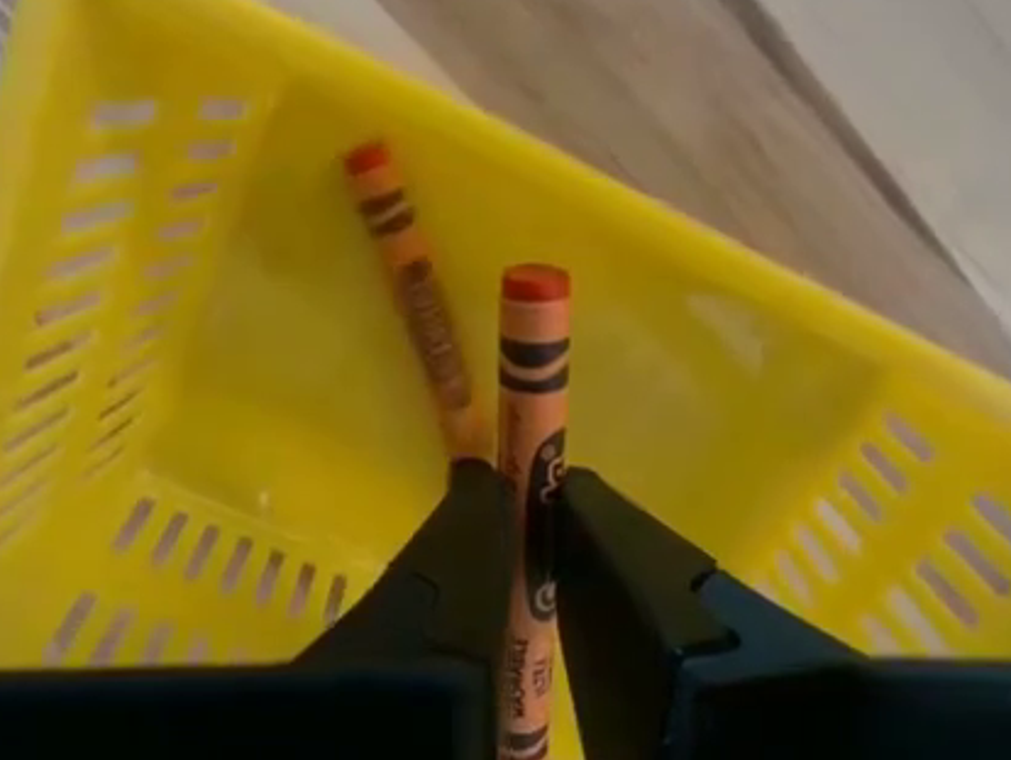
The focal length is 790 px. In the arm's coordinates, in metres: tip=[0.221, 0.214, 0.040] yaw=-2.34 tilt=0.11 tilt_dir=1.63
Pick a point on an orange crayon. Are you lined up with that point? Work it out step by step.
Orange crayon: pixel (526, 389)
Where the gripper would land: (541, 349)
Error right in the image: about -0.003 m
Error up in the image: about 0.020 m, after correcting for the viewing angle (in raw pixels, the point is below the landing spot)
Image right, in the arm's axes = (cos(yaw), sin(yaw)) = (cos(-2.34), sin(-2.34)) = (-0.696, -0.718)
Image up, in the arm's axes = (-sin(yaw), cos(yaw)) = (0.718, -0.696)
Move = error right * image right + error up * image up = -0.003 * (-0.696, -0.718) + 0.020 * (0.718, -0.696) = (0.016, -0.012) m
New position = tip + move = (0.221, 0.214) + (0.016, -0.012) = (0.237, 0.202) m
Length of the move = sqrt(0.016^2 + (-0.012)^2) = 0.02000 m
Lined up (within 0.02 m)? 0.02000 >= 0.02, so no
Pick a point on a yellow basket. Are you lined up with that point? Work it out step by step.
Yellow basket: pixel (86, 343)
Where the gripper would land: (541, 349)
Error right in the image: about -0.070 m
Error up in the image: about 0.015 m
Image right, in the arm's axes = (cos(yaw), sin(yaw)) = (cos(-2.34), sin(-2.34)) = (-0.696, -0.718)
Image up, in the arm's axes = (-sin(yaw), cos(yaw)) = (0.718, -0.696)
Move = error right * image right + error up * image up = -0.070 * (-0.696, -0.718) + 0.015 * (0.718, -0.696) = (0.059, 0.040) m
New position = tip + move = (0.221, 0.214) + (0.059, 0.040) = (0.280, 0.254) m
Length of the move = sqrt(0.059^2 + 0.040^2) = 0.071 m
Lined up (within 0.02 m)? 0.071 >= 0.02, so no
